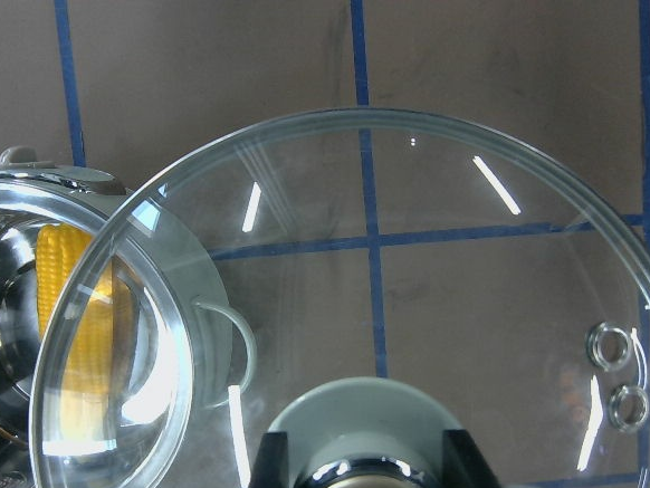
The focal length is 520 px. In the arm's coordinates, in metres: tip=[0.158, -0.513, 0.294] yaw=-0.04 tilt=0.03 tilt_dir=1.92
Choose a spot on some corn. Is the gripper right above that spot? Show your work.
Corn: at (60, 246)
Spot straight below the gripper: (364, 458)
Error right in the image: about -0.194 m
Error up in the image: about 0.063 m
Image right, in the arm's axes = (cos(yaw), sin(yaw)) = (cos(-0.04), sin(-0.04)) = (0.999, -0.040)
Image up, in the arm's axes = (-sin(yaw), cos(yaw)) = (0.040, 0.999)
Move = error right * image right + error up * image up = -0.194 * (0.999, -0.040) + 0.063 * (0.040, 0.999) = (-0.191, 0.071) m
Target = tip + move = (0.158, -0.513) + (-0.191, 0.071) = (-0.033, -0.442) m
Distance to move = sqrt((-0.191)^2 + 0.071^2) = 0.204 m
Lined up (within 0.02 m)? 0.204 >= 0.02, so no
